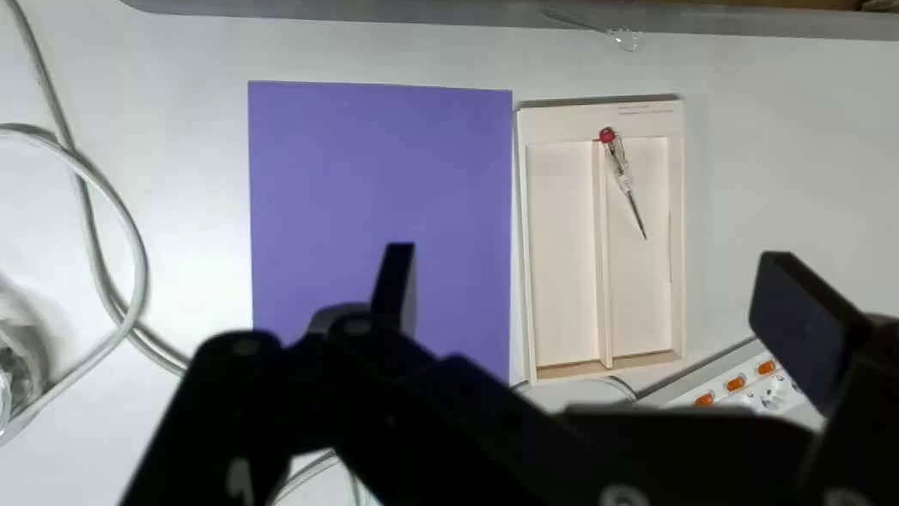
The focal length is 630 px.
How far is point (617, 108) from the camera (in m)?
0.645
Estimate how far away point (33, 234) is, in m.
0.557
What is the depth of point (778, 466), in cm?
8.6
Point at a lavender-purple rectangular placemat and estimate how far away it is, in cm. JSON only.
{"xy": [381, 159], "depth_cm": 62.1}
